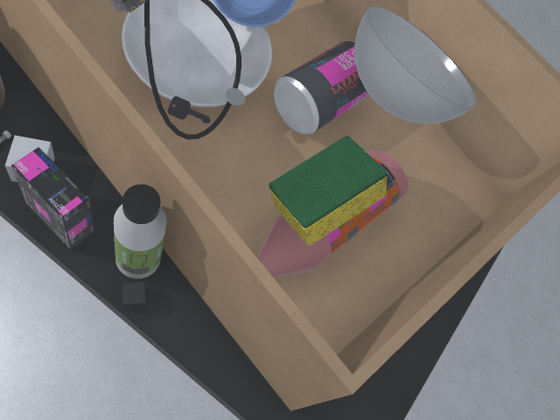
(1) Depth of the box near column 54, row 197 from the viewer?
Solution: about 49.2 cm
(2) How far away from the viewer does the spot at pixel column 362, row 39 sit?
Solution: about 57.7 cm
(3) If I'm looking through this camera, how far away is the can near column 320, row 89?
Solution: about 62.5 cm
(4) How far does the camera sit from the spot at pixel column 435, row 113?
Solution: about 57.4 cm
